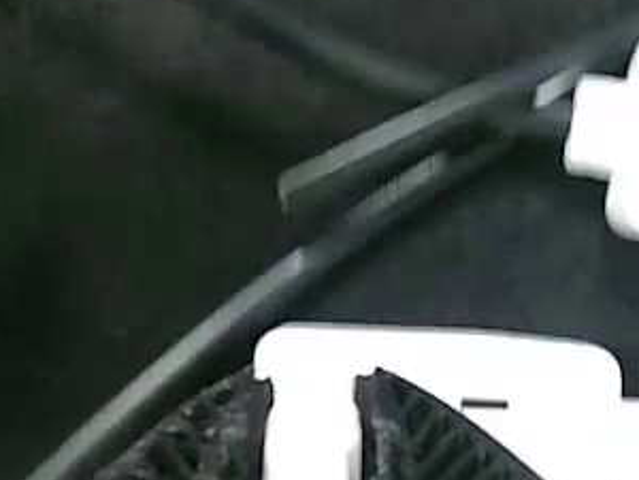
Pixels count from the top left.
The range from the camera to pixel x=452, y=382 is five inches.
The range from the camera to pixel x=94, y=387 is six inches.
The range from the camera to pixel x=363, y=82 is six inches.
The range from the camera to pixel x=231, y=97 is six inches.
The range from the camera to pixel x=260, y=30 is six inches.
